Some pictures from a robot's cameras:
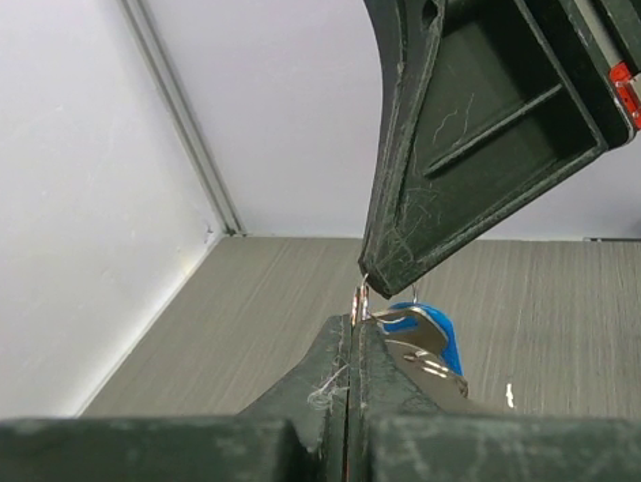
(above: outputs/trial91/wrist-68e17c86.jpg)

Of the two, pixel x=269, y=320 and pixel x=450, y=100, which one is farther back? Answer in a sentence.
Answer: It's pixel x=269, y=320.
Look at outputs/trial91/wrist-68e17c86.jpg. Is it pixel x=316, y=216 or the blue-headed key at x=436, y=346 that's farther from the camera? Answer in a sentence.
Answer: Pixel x=316, y=216 is the farther one.
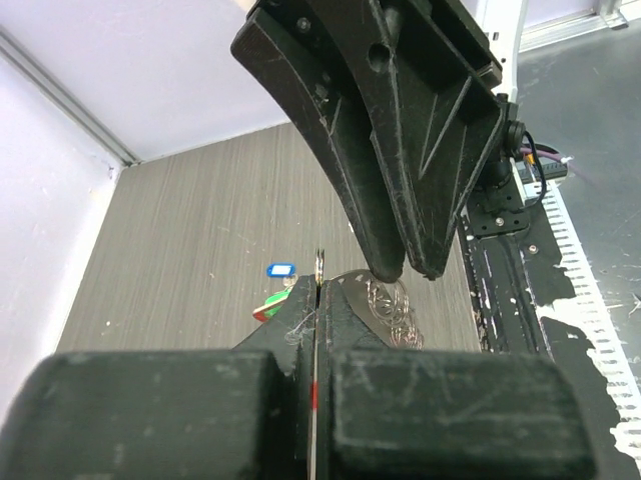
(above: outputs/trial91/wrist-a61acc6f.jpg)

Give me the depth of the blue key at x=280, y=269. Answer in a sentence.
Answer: The camera is 0.604 m from the blue key at x=280, y=269.
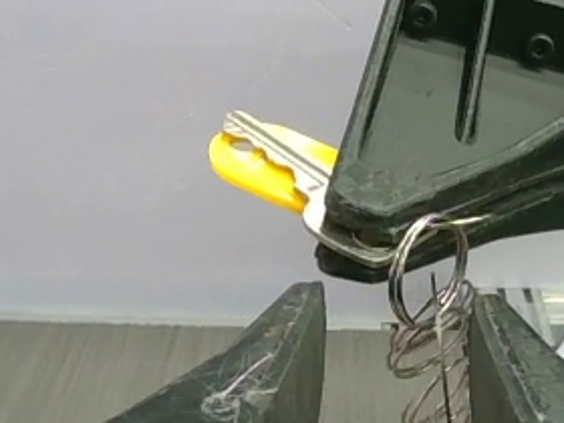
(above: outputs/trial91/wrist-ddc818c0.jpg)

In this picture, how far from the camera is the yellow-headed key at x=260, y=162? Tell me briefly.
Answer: 0.159 m.
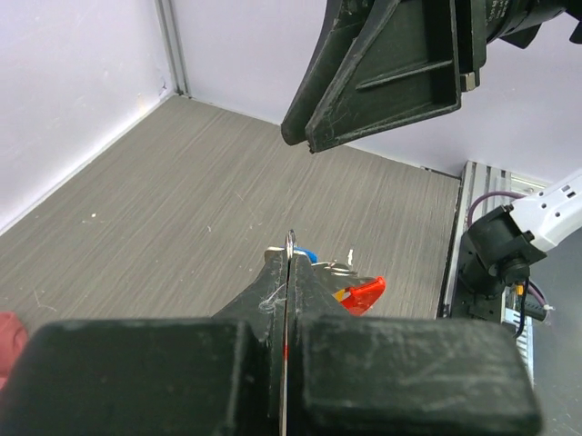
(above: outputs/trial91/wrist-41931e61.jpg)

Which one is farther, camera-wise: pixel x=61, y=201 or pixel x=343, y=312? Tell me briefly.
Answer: pixel x=61, y=201
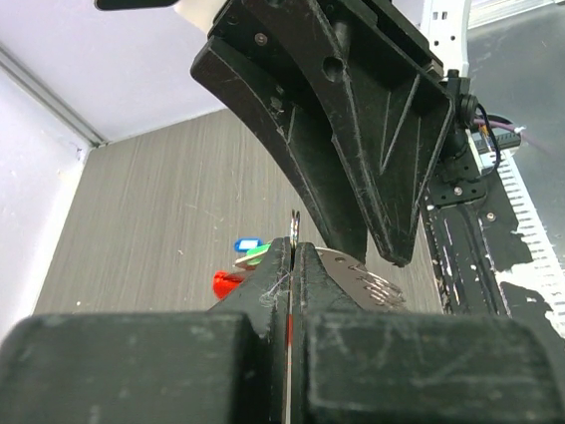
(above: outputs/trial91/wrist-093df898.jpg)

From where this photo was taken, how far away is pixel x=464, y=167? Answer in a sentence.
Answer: Its depth is about 0.533 m.
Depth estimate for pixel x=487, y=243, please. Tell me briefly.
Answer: About 0.478 m.
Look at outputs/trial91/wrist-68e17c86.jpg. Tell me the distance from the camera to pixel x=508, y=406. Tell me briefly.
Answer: About 0.550 m from the camera.
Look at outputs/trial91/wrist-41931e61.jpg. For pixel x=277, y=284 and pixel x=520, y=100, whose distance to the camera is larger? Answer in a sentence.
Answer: Pixel x=520, y=100 lies farther out.
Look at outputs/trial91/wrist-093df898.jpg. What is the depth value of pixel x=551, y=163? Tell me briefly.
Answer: Approximately 0.497 m.
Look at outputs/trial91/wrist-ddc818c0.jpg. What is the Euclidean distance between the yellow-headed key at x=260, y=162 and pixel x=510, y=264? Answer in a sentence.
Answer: My estimate is 0.746 m.
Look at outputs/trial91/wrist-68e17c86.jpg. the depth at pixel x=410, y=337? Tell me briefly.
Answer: Depth: 0.153 m.
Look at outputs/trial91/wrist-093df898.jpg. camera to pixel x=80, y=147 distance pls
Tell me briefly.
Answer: Roughly 0.939 m.
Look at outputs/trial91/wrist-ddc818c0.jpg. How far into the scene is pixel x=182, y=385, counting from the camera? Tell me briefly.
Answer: About 0.098 m from the camera.
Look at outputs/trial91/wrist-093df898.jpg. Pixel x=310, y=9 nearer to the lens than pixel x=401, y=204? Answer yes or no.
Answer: yes
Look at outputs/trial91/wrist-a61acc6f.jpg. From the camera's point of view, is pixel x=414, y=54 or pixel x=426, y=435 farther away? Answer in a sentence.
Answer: Pixel x=414, y=54, it's more distant.
